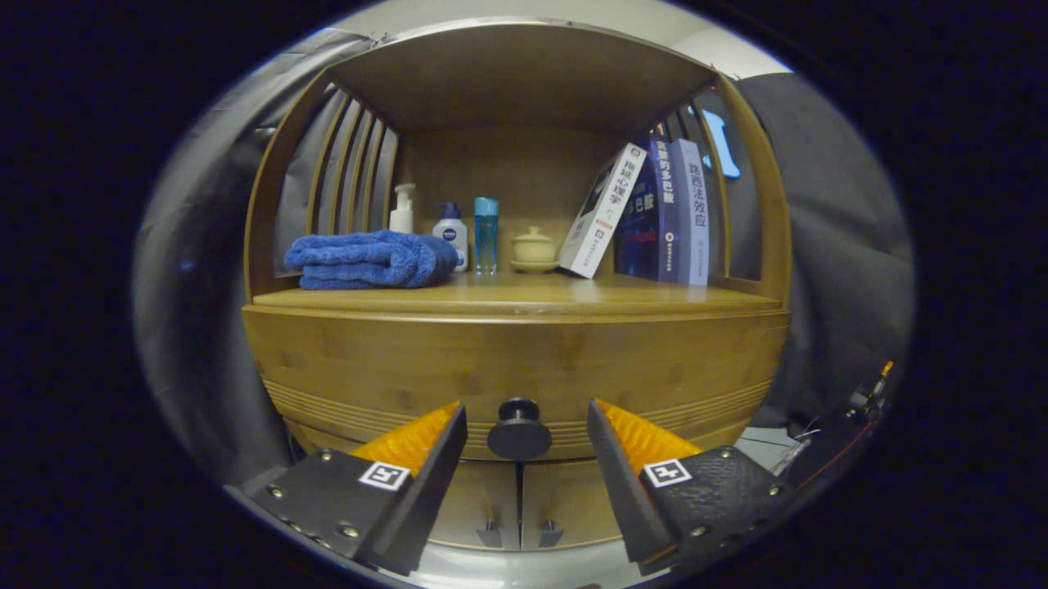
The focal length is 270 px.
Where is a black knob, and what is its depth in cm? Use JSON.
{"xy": [518, 429], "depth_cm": 12.5}
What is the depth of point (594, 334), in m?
0.163
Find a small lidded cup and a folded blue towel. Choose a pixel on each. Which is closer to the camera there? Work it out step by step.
Small lidded cup: at (534, 245), depth ~ 39.4 cm
Folded blue towel: at (368, 261), depth ~ 21.1 cm
Compare the depths: 21.1 < 39.4
Closer: folded blue towel
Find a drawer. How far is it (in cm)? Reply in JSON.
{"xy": [516, 367], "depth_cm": 16.2}
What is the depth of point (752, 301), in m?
0.187
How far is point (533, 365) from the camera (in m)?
0.163
